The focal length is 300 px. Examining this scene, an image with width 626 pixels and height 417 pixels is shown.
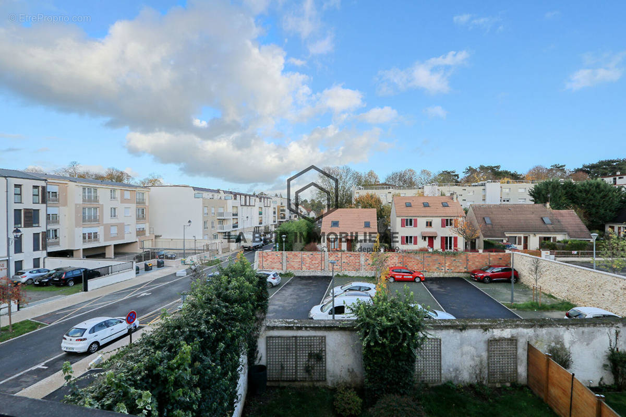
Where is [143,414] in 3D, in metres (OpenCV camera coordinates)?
(-1.81, 2.20, 3.19)

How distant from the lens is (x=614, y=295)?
15562 mm

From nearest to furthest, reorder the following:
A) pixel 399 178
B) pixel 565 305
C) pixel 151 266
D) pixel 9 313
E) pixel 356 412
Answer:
pixel 356 412 → pixel 9 313 → pixel 565 305 → pixel 151 266 → pixel 399 178

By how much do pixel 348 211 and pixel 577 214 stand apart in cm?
3115

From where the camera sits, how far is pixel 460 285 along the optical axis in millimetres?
24125

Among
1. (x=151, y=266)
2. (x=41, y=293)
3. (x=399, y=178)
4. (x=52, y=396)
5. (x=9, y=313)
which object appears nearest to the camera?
(x=52, y=396)

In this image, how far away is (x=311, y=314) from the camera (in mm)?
14984

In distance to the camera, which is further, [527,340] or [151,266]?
[151,266]

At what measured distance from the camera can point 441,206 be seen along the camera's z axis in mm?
37500

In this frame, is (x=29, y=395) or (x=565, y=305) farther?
(x=565, y=305)

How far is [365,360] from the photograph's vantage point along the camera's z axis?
25.1ft

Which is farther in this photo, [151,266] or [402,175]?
[402,175]

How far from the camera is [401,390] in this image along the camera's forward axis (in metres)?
7.50

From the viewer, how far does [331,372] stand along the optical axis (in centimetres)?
855

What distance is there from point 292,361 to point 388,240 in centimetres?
3351

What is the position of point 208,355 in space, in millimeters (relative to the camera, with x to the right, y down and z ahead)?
(-1751, 2463, 5000)

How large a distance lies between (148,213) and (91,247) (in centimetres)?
1152

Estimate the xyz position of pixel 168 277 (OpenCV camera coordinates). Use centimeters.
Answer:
(-1389, 668, 2875)

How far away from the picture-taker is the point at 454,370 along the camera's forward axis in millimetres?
8516

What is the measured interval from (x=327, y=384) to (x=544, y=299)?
1908 cm

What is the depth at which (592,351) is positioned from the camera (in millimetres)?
8734

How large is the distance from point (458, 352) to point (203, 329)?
7.22 m

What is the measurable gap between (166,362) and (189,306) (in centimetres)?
213
